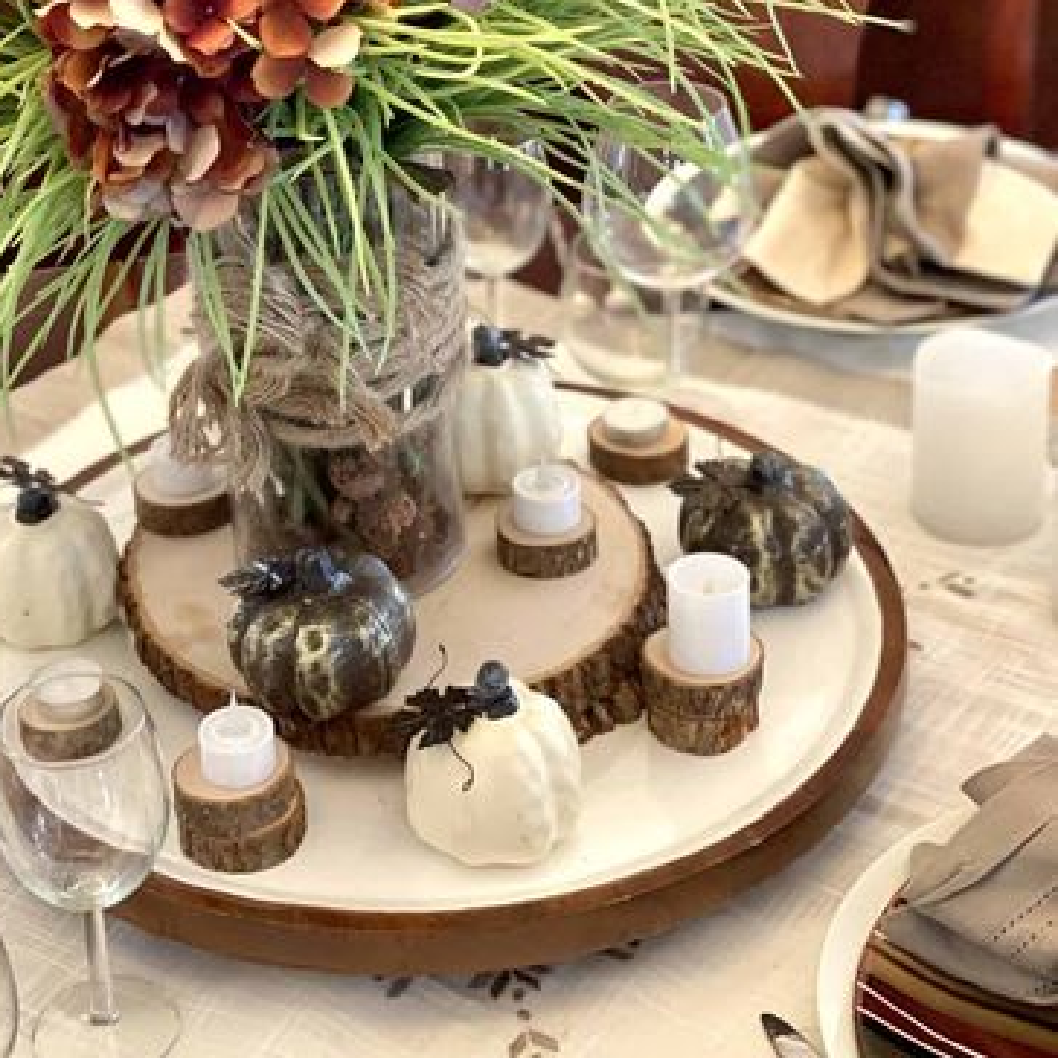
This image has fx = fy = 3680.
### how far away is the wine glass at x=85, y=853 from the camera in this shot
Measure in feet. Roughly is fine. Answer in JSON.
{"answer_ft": 5}

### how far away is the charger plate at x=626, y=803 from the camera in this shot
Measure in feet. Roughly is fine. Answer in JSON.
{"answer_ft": 6}

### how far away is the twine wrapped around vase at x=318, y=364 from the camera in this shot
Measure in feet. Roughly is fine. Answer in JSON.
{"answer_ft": 6}

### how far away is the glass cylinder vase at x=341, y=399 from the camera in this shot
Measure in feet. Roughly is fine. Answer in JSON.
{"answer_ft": 6}

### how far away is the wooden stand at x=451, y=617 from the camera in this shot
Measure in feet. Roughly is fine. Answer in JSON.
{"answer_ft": 6}

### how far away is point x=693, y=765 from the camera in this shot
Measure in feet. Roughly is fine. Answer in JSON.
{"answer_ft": 6}

